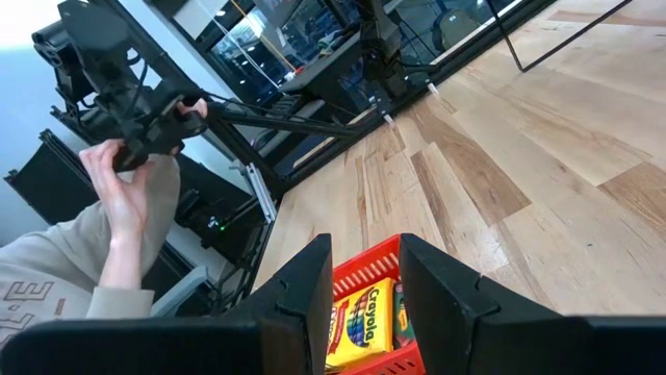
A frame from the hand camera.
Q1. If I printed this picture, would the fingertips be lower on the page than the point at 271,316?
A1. no

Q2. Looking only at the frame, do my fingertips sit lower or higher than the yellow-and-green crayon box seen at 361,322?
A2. higher

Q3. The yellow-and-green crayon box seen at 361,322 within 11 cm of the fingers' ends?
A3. no

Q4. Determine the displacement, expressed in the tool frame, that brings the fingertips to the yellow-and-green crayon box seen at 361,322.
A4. right 0.5 cm, down 13.7 cm, forward 11.8 cm

